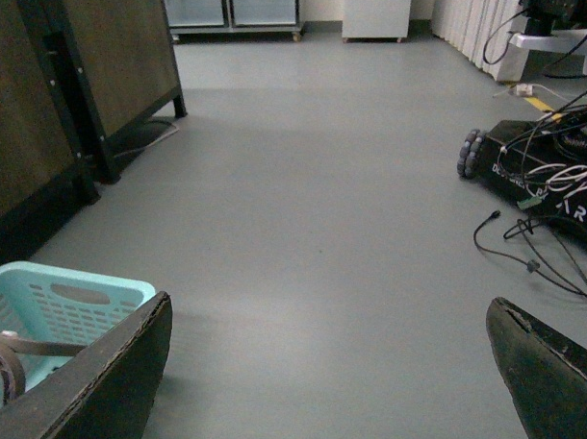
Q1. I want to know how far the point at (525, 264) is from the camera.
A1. 854 mm

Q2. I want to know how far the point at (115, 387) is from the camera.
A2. 73 mm

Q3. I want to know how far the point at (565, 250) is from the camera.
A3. 889 mm

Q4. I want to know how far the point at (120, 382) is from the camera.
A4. 74 mm

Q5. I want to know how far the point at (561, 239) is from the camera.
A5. 922 mm

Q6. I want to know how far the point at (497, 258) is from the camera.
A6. 876 mm

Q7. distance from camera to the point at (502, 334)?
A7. 91 mm

